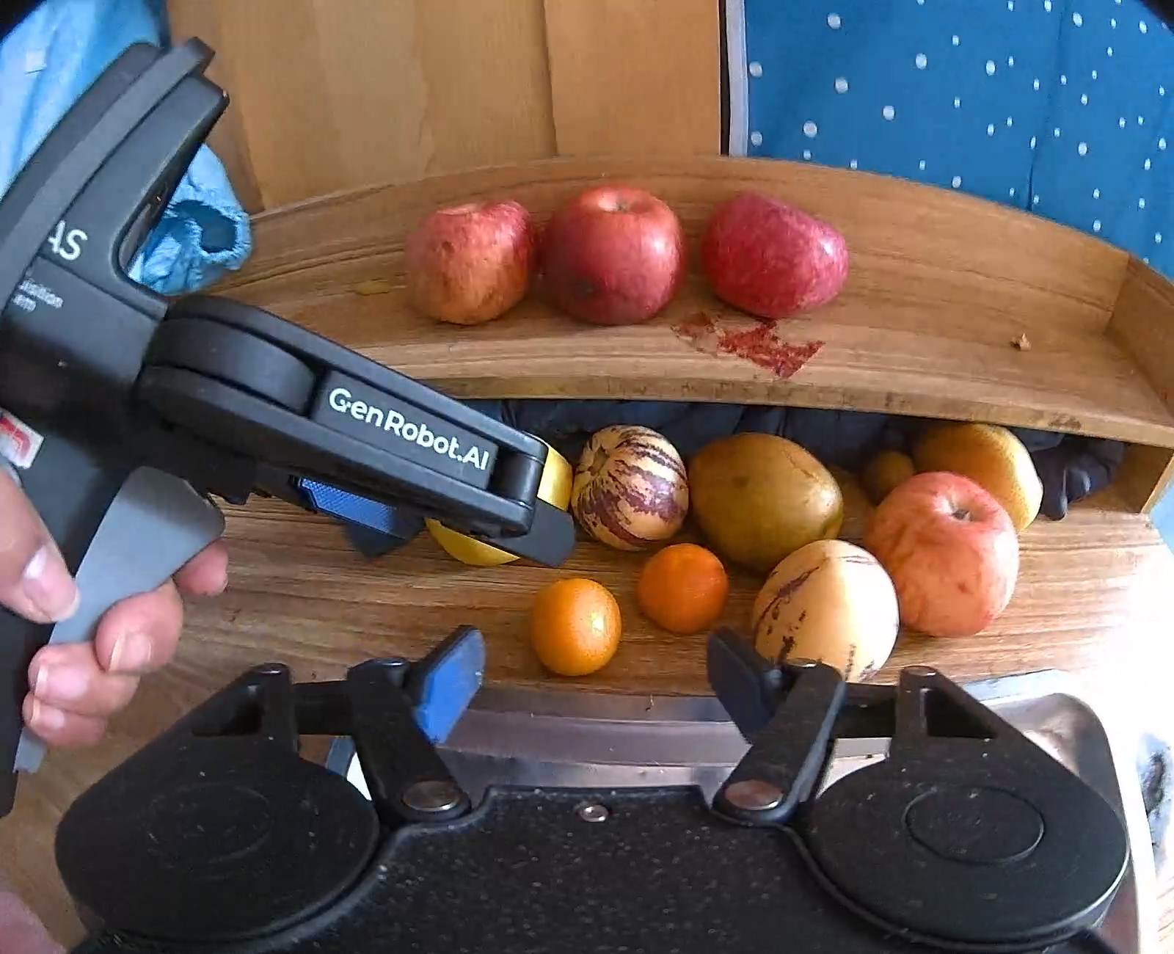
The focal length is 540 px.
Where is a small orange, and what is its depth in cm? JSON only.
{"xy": [682, 588], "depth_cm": 19.7}
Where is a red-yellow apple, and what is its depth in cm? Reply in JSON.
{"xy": [943, 538], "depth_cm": 15.9}
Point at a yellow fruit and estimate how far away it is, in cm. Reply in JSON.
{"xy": [988, 455], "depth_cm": 18.6}
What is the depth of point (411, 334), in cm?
27.4
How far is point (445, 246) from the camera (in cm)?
23.4
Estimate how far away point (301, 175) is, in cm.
29.0
